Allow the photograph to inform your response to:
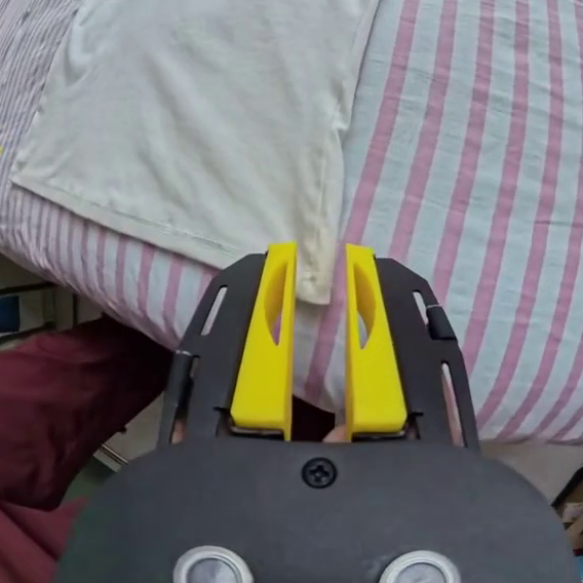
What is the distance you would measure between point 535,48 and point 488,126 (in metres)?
0.111

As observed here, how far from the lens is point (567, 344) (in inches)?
6.48

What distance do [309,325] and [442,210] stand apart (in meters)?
0.133

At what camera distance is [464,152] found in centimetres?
17.5

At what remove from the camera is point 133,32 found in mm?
232

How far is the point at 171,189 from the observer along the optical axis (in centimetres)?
23.9

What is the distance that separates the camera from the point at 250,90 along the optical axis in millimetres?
208

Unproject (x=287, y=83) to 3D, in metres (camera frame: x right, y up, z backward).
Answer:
(-0.007, 0.170, -0.198)

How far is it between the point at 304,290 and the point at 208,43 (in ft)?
0.844

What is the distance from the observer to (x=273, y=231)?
0.721ft

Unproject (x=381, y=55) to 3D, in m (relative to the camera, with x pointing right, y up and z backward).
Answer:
(0.071, 0.192, -0.177)

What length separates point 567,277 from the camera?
0.162 metres

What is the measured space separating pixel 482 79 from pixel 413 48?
2.56 inches

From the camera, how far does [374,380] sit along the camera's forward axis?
0.070 metres

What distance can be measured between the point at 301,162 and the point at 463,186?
127 mm

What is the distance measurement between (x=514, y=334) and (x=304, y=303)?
167 mm

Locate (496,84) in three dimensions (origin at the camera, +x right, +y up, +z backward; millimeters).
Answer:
(166, 165, -155)

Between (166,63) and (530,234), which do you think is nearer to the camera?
(530,234)

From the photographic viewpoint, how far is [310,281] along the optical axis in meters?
0.209

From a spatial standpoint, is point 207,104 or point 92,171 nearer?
point 207,104
